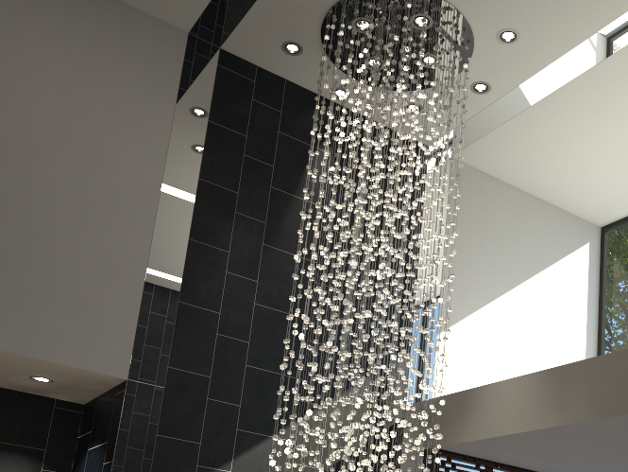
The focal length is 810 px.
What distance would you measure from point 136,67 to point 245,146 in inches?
42.3

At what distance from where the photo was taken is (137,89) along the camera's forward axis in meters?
7.23

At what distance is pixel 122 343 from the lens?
6416 millimetres

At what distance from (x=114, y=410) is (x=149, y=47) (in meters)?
3.08

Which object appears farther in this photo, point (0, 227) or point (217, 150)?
point (217, 150)

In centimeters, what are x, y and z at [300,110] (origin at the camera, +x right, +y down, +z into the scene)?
(-11, -113, 803)

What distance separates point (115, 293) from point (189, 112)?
5.88 ft

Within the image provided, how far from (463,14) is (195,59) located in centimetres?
233

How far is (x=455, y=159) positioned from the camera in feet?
29.1

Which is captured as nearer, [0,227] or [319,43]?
[0,227]

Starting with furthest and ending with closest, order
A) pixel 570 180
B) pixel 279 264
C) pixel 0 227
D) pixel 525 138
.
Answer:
pixel 570 180 → pixel 525 138 → pixel 279 264 → pixel 0 227

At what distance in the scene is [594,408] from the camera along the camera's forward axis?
5.88m

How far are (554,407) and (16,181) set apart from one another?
4.47 meters

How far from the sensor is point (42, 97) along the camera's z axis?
679 cm

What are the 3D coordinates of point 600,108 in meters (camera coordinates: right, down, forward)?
(2.66, -1.16, 7.77)

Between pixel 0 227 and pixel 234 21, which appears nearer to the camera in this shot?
pixel 0 227

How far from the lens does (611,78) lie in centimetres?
739

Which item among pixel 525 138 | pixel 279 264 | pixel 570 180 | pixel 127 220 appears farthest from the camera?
pixel 570 180

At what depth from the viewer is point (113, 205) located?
6775 millimetres

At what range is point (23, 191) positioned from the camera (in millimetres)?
6455

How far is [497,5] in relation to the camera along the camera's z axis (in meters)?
6.82

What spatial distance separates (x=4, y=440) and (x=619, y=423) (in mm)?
5079

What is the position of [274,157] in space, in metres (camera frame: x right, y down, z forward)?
(-0.35, -0.68, 7.70)
